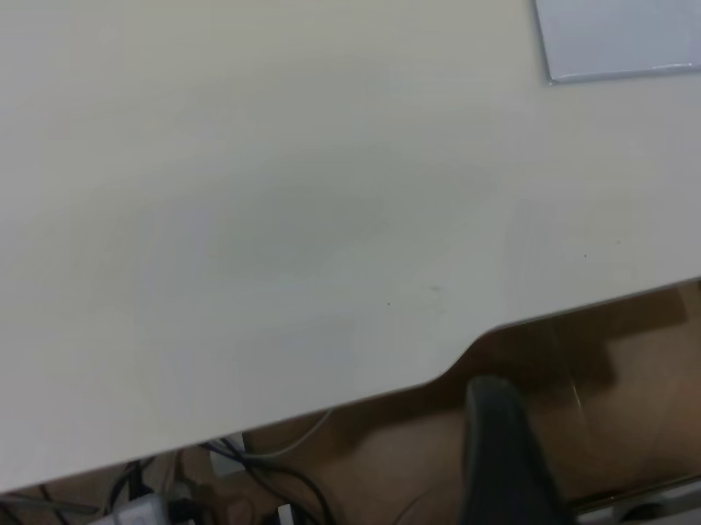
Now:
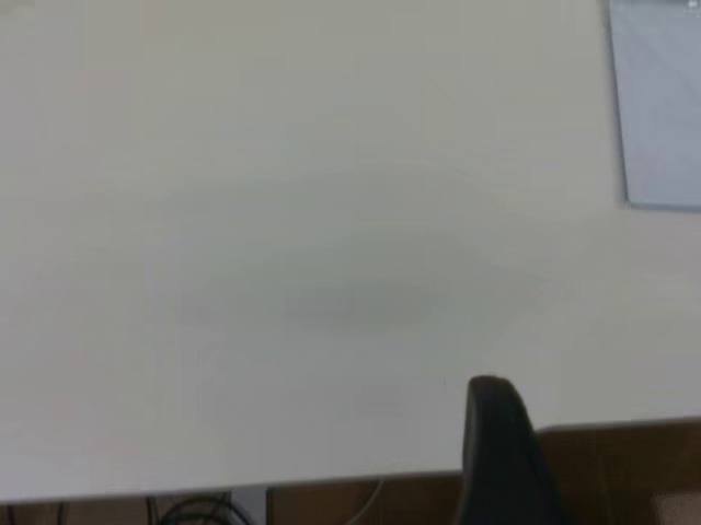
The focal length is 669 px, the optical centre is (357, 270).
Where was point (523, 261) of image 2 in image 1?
[449, 161]
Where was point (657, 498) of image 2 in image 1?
[605, 346]
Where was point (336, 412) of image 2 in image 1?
[281, 351]
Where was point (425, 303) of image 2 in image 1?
[355, 222]
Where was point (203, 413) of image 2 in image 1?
[142, 377]
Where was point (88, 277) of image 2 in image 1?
out of view
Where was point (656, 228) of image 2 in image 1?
[579, 102]
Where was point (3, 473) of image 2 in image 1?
out of view
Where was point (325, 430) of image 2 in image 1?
[273, 371]
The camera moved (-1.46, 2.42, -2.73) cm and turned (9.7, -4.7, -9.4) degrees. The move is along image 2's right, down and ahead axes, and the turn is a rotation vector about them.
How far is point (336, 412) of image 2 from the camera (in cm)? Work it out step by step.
In image 1: (281, 351)
Lens distortion: small
Without the rotation = (281, 351) rotated by (-9.7, 4.7, 9.4) degrees = (312, 458)
Shift in y = 458 - 412 = 46 px
Pixels from centre = 458 - 270 = 188 px
Depth = (focal length * move down - pixels from centre * move ahead) / shift = (669 * 2.42 - 188 * (-2.73)) / 46 = (1618.98 - (-513.24)) / 46 = 2132.22 / 46 = 46.4 cm
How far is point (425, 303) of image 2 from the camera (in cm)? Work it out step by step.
In image 1: (355, 222)
Lens distortion: small
Without the rotation = (355, 222) rotated by (-9.7, 4.7, 9.4) degrees = (409, 340)
Shift in y = 340 - 303 = 37 px
Pixels from centre = 340 - 270 = 70 px
Depth = (focal length * move down - pixels from centre * move ahead) / shift = (669 * 2.42 - 70 * (-2.73)) / 37 = (1618.98 - (-191.1)) / 37 = 1810.08 / 37 = 48.9 cm
